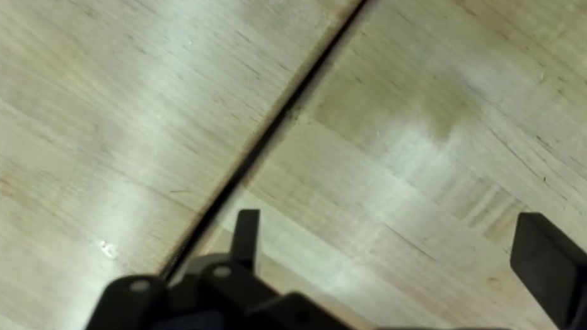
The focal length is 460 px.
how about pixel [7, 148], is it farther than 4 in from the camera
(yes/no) yes
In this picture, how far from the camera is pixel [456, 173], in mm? about 226 mm
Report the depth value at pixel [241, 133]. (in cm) about 23.0 cm
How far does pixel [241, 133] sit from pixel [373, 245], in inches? about 3.6 in
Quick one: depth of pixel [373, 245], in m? about 0.244 m
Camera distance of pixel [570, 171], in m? about 0.220 m
